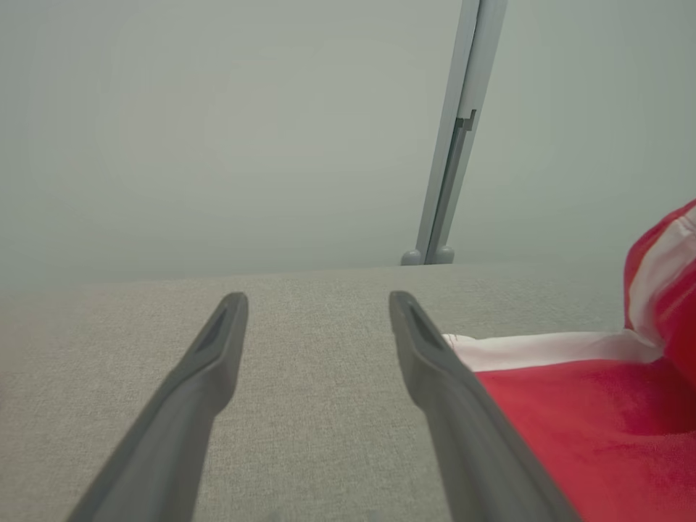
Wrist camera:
[request] Using depth, how far is the garment located at (622, 428) from point (453, 307)?
[reply] approx. 150 millimeters
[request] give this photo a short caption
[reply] gripper beside red and white fabric
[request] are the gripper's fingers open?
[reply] yes, the two fingers are spread apart.
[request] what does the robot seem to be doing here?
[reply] probably handling or folding cloth
[request] Assess if point (453, 307) is at a larger distance from the camera than point (459, 405).
[reply] yes
[request] From this vantage point, how far off is the garment located at (622, 428)?
[reply] approx. 213 millimeters
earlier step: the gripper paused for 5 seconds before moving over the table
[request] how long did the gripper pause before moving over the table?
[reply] 5 seconds
